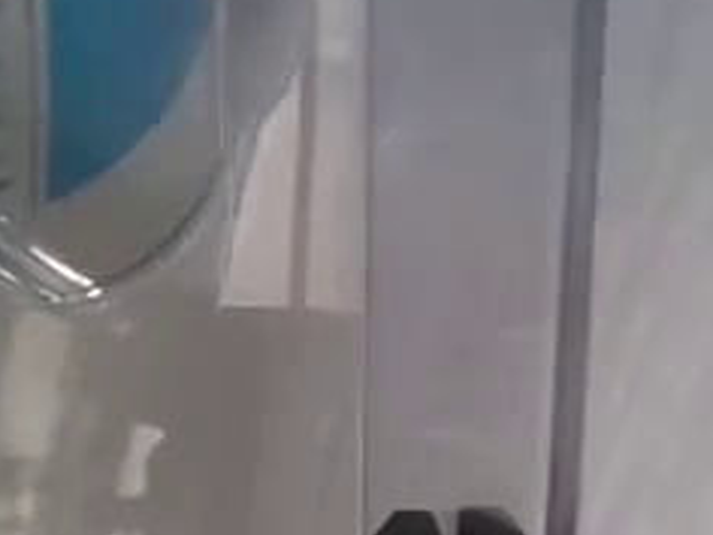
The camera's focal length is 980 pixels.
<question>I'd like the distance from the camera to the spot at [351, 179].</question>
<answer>166 mm</answer>
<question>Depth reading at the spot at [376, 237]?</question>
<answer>166 mm</answer>
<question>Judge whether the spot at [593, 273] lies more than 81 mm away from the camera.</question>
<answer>yes</answer>
